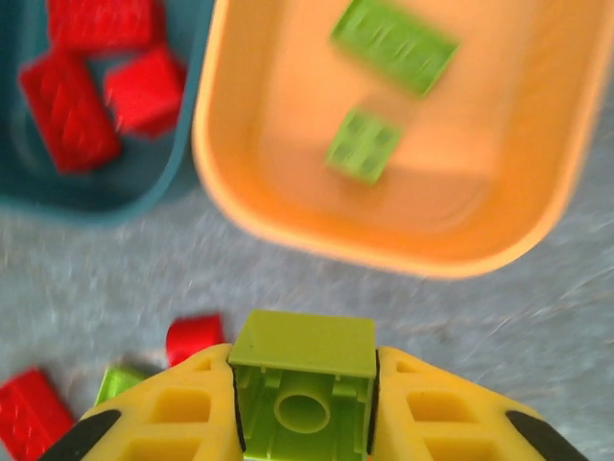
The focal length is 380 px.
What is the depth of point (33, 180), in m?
0.236
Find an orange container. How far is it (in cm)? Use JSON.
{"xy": [478, 180], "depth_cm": 21.2}
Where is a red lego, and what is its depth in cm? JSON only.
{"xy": [59, 86], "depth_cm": 22.1}
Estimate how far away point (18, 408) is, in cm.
24.1
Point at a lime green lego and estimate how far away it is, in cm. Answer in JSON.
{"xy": [305, 369], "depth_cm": 7.8}
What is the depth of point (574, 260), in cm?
21.4
